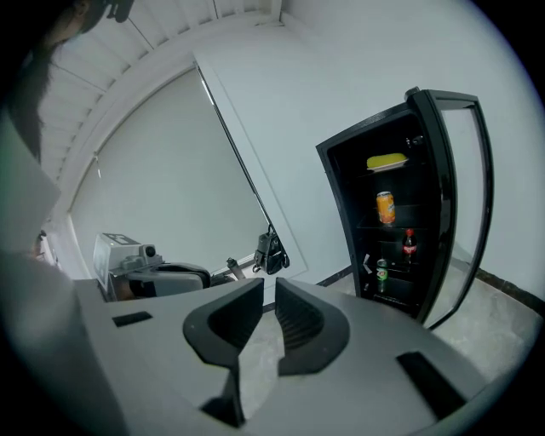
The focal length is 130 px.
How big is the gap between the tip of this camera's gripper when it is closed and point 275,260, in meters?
0.895

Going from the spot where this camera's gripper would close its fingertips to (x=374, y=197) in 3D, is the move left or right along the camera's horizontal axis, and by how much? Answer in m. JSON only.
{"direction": "right", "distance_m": 0.560}

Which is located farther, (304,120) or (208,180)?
(208,180)

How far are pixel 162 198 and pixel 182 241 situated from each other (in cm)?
46.1

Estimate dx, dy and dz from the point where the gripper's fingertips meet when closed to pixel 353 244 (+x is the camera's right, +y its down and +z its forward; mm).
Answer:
(364, 70, 408)

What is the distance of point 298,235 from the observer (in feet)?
3.024

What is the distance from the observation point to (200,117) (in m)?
0.887

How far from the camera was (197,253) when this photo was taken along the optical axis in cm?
113.9

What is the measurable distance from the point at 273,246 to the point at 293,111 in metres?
0.988

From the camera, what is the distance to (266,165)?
32.22 inches

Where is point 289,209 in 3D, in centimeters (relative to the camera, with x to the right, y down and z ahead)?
(11.2, -5.1, 88.2)

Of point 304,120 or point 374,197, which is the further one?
point 304,120

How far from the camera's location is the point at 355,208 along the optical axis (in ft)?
1.679

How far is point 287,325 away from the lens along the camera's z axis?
89 millimetres

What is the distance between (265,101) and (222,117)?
1.040 feet

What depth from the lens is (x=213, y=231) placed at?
1108 mm

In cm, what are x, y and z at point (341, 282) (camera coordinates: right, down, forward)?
(61.2, 58.5, 100.9)

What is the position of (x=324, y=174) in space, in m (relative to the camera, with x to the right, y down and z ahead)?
(0.353, -0.292, 0.831)

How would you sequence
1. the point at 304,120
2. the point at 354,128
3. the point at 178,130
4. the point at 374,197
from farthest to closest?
the point at 178,130 → the point at 304,120 → the point at 374,197 → the point at 354,128

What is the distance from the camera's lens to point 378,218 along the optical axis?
19.12 inches

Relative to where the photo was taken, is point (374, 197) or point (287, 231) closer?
point (374, 197)

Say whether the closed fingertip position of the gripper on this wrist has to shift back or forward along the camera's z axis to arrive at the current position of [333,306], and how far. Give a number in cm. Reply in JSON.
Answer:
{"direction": "back", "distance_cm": 4.5}

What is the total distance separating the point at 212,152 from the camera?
96.8 cm

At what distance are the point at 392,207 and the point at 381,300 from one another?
0.686 metres

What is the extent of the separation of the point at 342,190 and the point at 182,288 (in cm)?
54.7

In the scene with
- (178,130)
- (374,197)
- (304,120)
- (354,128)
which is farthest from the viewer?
(178,130)

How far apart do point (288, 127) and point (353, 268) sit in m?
0.938
